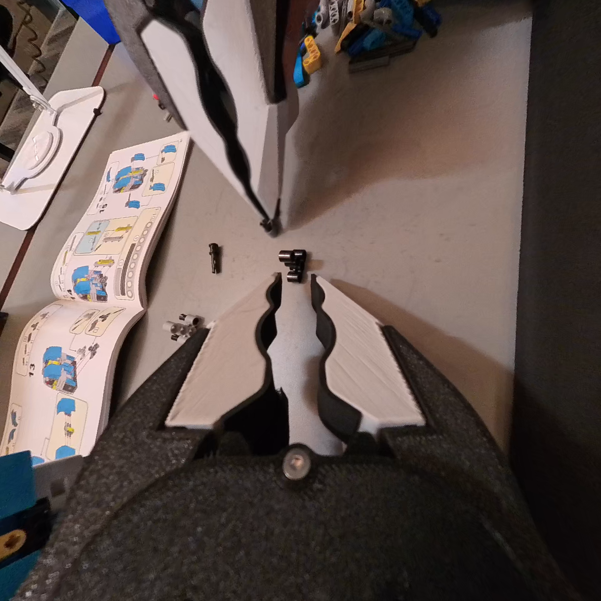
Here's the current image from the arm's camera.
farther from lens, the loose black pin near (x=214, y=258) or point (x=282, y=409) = The loose black pin near (x=214, y=258)
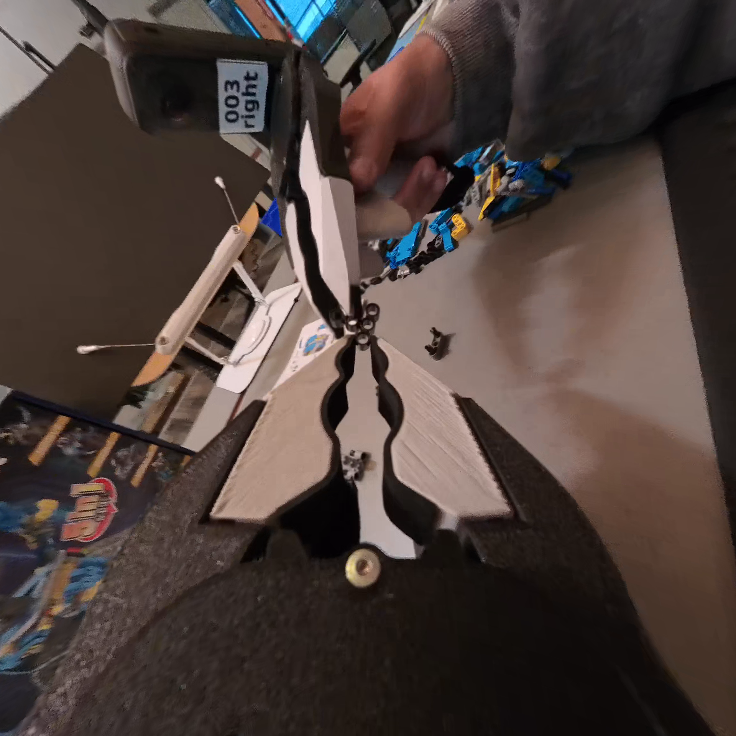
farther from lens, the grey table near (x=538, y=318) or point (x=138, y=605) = The grey table near (x=538, y=318)
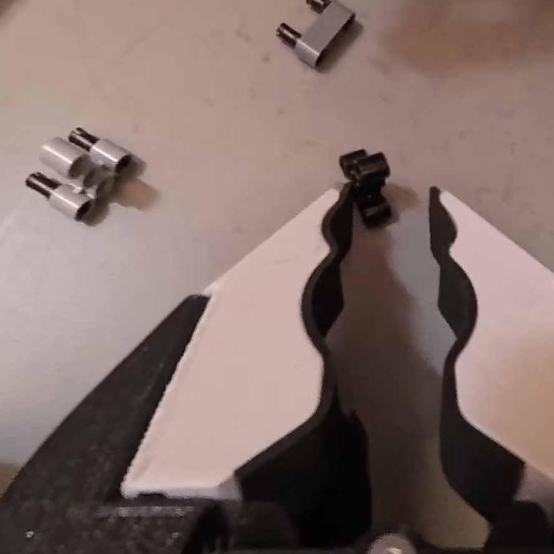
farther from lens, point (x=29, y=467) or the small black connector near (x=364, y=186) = The small black connector near (x=364, y=186)
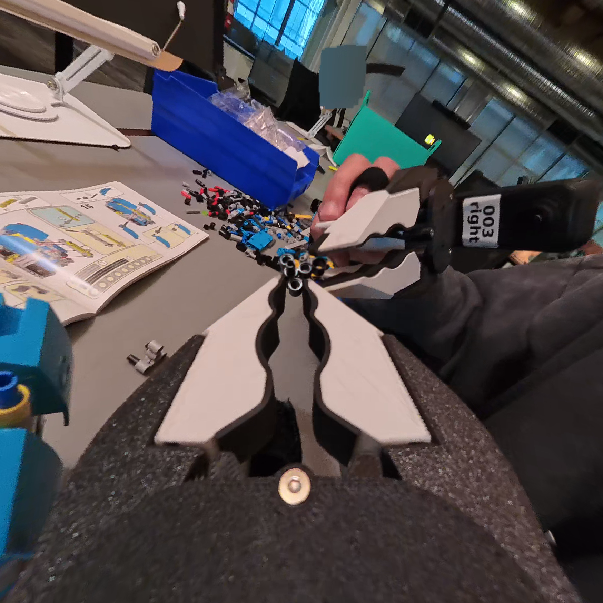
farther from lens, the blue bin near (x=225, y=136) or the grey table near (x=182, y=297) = The blue bin
